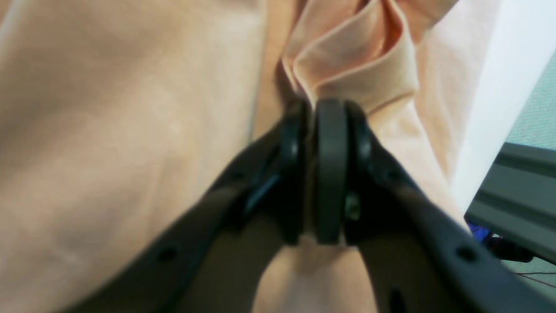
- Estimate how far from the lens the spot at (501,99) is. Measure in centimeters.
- 14.1 centimeters or so.
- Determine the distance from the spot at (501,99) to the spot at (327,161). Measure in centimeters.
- Just about 10.6 centimeters.
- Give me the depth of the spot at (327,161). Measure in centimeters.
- Its depth is about 9.0 centimeters.
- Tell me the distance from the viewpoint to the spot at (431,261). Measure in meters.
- Close to 0.059 meters.
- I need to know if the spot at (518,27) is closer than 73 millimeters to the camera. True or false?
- false
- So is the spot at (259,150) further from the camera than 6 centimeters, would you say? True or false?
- true
